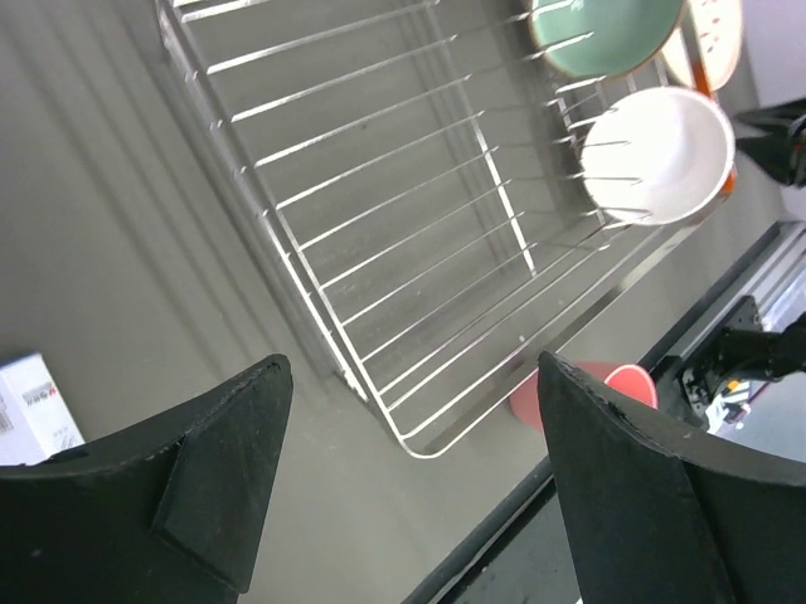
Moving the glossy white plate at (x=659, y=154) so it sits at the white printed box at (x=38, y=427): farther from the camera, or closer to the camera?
Closer.
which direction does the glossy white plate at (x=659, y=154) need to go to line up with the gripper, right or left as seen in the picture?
Left.
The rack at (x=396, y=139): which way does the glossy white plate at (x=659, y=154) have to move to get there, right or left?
Left.
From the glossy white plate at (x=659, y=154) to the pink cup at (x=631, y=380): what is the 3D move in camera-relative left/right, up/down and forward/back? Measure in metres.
Left: 0.037m, down: 0.193m, back: 0.027m.
